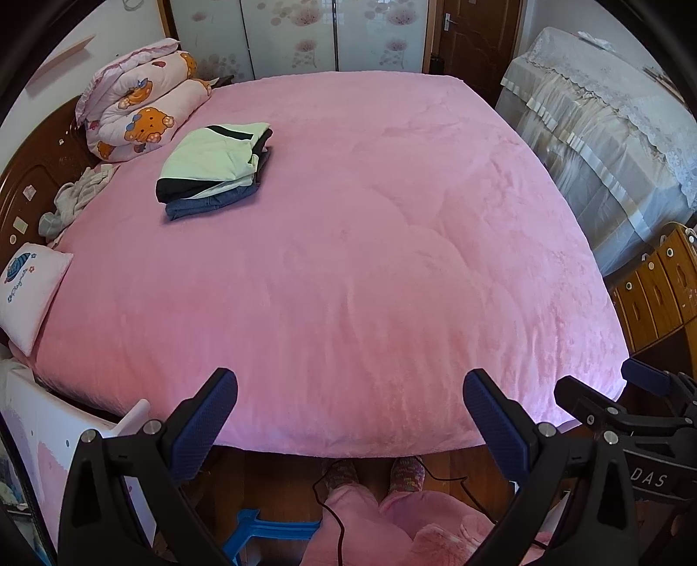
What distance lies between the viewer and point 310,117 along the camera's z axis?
32.48 inches

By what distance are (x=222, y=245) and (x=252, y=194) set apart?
163 millimetres

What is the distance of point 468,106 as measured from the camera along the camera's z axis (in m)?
0.885

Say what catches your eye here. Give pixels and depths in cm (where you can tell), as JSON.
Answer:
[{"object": "crumpled grey-white garment", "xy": [74, 203]}, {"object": "small pillow", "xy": [31, 292]}, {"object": "pink bed", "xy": [370, 261], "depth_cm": 49.2}, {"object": "rolled cartoon quilt", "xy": [140, 105]}]

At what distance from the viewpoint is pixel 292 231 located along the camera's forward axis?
0.534 metres

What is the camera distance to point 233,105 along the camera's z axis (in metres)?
0.989

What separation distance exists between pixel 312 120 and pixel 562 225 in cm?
86.8

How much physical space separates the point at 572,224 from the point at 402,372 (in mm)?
648

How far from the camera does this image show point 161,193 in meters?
0.498

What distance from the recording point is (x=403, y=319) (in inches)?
17.10

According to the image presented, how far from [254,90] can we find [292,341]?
4.609ft

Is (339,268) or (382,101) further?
(382,101)

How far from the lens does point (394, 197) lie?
1.903 feet

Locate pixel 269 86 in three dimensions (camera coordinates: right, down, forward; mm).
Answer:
(-422, -1113, 1080)

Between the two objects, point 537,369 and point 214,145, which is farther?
point 214,145

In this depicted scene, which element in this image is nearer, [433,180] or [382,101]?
[433,180]

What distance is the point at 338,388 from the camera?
1.266 feet

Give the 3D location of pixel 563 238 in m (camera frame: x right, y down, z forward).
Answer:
(0.550, -0.141, 0.513)
